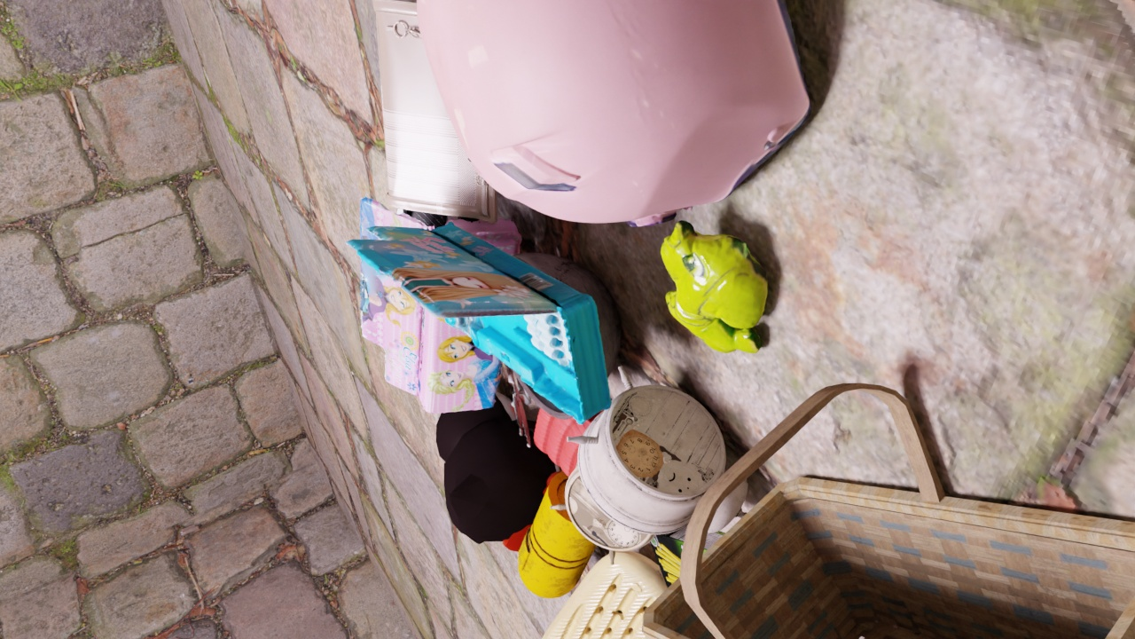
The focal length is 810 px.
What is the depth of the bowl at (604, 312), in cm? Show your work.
Endpoints: (523, 251), (616, 369)
Actual size ≈ 12.5 cm
Size in the image = √((616 − 523)² + (369 − 251)²) = 150 px
Depth = focal length × actual size ÷ size in the image = 810 × 12.5 ÷ 150 = 67.5 cm
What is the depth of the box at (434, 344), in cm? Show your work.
Endpoints: (462, 220), (461, 411)
Actual size ≈ 18.9 cm
Size in the image = √((462 − 461)² + (411 − 220)²) = 191 px
Depth = focal length × actual size ÷ size in the image = 810 × 18.9 ÷ 191 = 80.2 cm
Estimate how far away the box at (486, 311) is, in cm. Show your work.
Endpoints: (369, 227), (607, 408)
Actual size ≈ 22.3 cm
Size in the image = √((607 − 369)² + (408 − 227)²) = 299 px
Depth = focal length × actual size ÷ size in the image = 810 × 22.3 ÷ 299 = 60.4 cm
